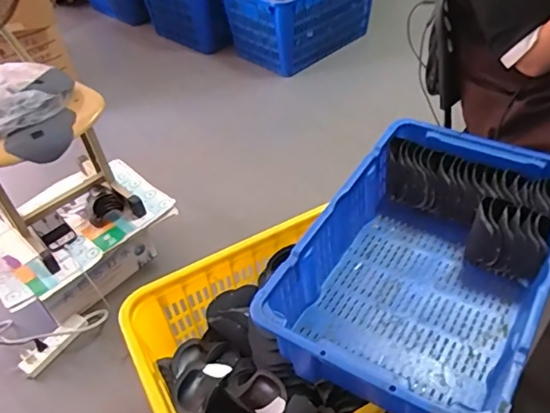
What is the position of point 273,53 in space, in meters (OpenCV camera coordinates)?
(-0.006, -0.731, 2.510)

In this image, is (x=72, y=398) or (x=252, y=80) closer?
(x=72, y=398)

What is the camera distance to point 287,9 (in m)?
2.33

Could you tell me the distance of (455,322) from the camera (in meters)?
1.00

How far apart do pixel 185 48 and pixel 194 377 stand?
2.12 meters

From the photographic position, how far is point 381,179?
1.23 m

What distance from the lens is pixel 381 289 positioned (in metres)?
1.08

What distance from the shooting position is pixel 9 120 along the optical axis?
48.22 inches

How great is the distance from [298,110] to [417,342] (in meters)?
1.42

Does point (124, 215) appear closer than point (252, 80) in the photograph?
Yes

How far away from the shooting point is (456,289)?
1.06 meters

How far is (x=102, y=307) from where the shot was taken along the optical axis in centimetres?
162.8

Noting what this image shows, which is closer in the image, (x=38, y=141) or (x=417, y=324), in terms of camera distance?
(x=417, y=324)

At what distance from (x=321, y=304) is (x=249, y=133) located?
4.155 feet

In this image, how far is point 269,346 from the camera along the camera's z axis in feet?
3.49

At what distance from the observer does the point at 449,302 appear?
3.405 feet

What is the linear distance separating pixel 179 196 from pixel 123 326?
1.00 metres

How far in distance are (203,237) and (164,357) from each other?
0.75 metres

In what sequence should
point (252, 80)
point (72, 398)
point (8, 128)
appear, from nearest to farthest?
point (8, 128)
point (72, 398)
point (252, 80)

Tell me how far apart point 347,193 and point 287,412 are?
461 mm

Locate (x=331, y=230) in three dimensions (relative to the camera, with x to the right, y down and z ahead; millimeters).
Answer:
(121, 51, 1080)

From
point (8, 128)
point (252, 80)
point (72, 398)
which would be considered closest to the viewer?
point (8, 128)

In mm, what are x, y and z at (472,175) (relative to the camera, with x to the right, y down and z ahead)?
(430, -66, 1111)
